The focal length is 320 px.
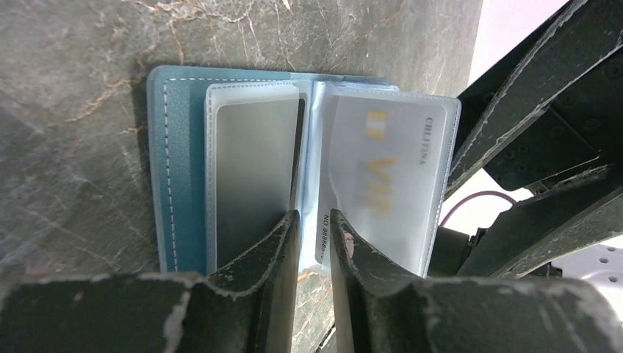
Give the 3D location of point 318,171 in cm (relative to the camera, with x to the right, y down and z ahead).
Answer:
(0.1, -0.3, 14.7)

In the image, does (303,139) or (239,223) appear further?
(303,139)

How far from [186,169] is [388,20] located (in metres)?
0.166

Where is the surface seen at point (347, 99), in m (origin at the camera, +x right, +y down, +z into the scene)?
(0.013, -0.033, 0.133)

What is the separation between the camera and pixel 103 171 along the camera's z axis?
0.080 m

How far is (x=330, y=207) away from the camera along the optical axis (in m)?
0.149

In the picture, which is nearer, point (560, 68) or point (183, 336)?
point (183, 336)

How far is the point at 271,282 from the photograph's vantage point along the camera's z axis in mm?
70

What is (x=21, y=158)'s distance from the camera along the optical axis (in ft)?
0.215

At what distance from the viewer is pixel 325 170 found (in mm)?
146

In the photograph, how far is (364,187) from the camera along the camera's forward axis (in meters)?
0.137

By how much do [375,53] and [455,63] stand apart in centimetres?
25.3

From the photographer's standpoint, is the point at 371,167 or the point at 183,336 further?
the point at 371,167

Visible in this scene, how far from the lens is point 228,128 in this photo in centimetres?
10.1

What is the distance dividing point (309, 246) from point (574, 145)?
0.133 meters

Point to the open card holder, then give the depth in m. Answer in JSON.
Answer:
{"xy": [181, 184], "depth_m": 0.094}

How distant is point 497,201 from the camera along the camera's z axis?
2.059ft

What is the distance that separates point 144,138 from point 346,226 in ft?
0.235
